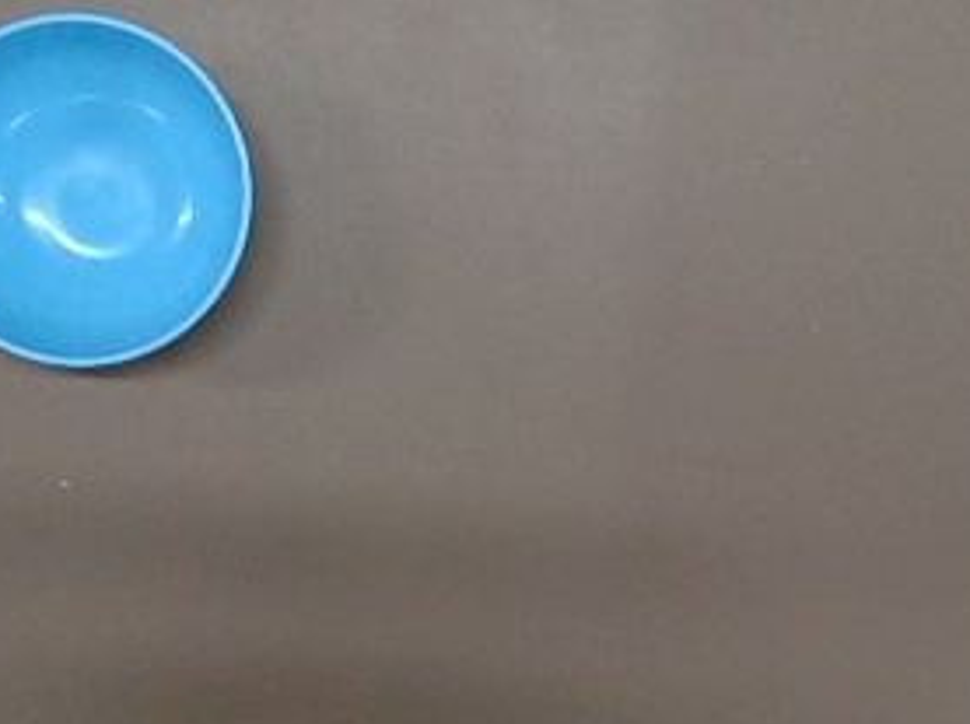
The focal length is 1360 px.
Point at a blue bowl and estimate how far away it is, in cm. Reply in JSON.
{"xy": [71, 176], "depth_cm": 55.5}
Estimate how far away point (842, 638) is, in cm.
59.9
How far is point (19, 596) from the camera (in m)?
0.587
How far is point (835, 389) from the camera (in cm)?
58.6
